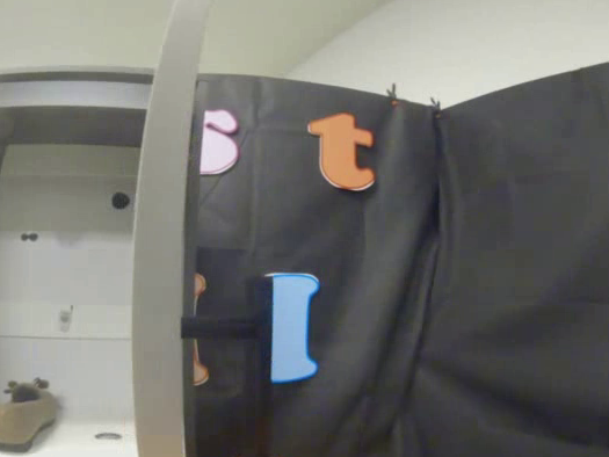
1. How far is the white shelf at (x=81, y=450) from the brown shoe at (x=23, y=419)?
(A) 98 millimeters
(B) 46 millimeters
(C) 22 millimeters
(D) 10 millimeters
(A)
2. Please report the distance between the lens and the white shelf at (x=81, y=450).
(A) 192 millimeters
(B) 53 millimeters
(C) 101 millimeters
(D) 364 millimeters
(D)
3. how far away is the spot at pixel (x=255, y=106) from the camera in this shot
(A) 5095 millimeters
(B) 2387 millimeters
(C) 1118 millimeters
(D) 10874 millimeters
(C)
4. Tell me the distance between the camera and the brown shoe at (x=23, y=419).
(A) 338 millimeters
(B) 659 millimeters
(A)
5. I need to know if the spot at pixel (x=479, y=437) is closer than 390 millimeters to the camera.
(A) Yes
(B) No
(B)
